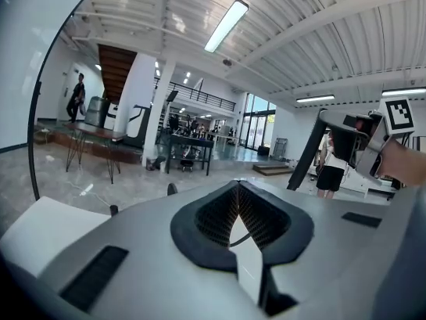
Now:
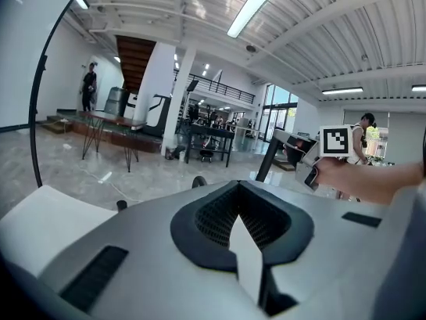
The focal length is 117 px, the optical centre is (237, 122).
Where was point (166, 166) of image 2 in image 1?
[148, 176]
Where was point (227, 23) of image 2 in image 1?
[205, 38]
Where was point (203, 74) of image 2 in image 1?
[184, 82]
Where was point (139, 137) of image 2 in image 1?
[120, 148]
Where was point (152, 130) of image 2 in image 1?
[133, 141]
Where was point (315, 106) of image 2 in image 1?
[292, 113]
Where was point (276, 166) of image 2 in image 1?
[256, 171]
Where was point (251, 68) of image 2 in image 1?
[229, 79]
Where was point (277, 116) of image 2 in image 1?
[257, 123]
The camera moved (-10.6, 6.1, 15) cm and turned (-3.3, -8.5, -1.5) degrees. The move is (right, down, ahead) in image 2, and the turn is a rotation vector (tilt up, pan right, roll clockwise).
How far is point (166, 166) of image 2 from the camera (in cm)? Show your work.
In image 1: (148, 176)
Lens distortion: too large to triangulate
Estimated depth ≈ 200.1 cm
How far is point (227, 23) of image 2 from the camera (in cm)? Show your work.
In image 1: (205, 38)
Lens distortion: too large to triangulate
Estimated depth ≈ 190.4 cm
